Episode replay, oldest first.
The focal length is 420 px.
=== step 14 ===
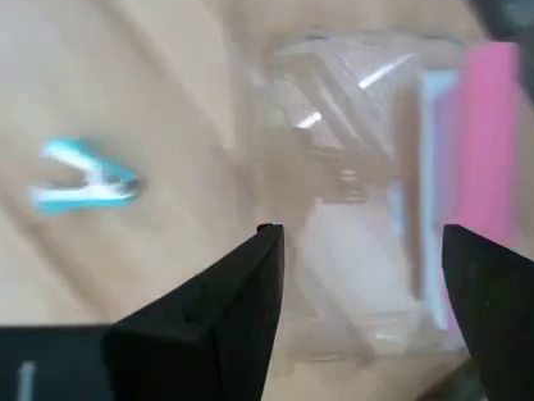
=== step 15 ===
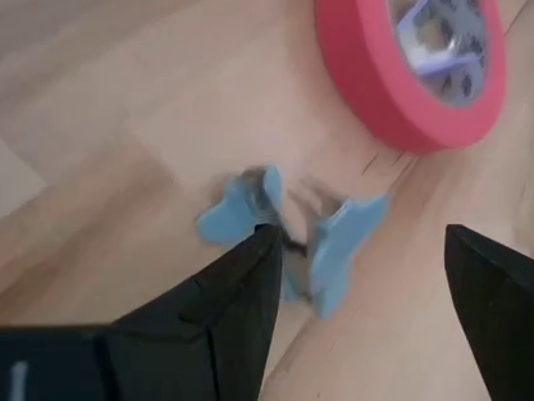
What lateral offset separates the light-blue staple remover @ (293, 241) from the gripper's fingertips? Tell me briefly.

I'd say 22 mm left.

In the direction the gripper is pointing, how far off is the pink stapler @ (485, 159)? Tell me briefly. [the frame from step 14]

I'd say 117 mm.

